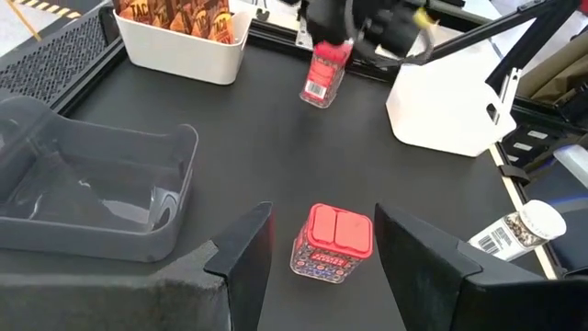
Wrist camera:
distance from camera to the spot at pixel column 261, row 211? 3.9 inches
Between the spot at pixel column 569, row 77 and the spot at pixel column 85, row 92, what's the distance? 40.6 inches
What is the distance between the camera and the spot at pixel column 424, row 188? 18.7 inches
Checking: how far is the spot at pixel column 85, row 92 from my camera right now? 16.6 inches
With the spot at pixel column 437, row 171 as zero, what's the depth of the spot at pixel column 569, row 77? 8.7 inches
Calculate the distance from the spot at pixel column 249, row 241 to the spot at pixel column 261, row 211. 0.9 inches
Calculate the distance from the spot at pixel column 424, row 188 to the spot at pixel column 57, row 46. 42.3 inches
At what distance from the camera does the spot at pixel column 249, row 241 appear? 3.0 inches
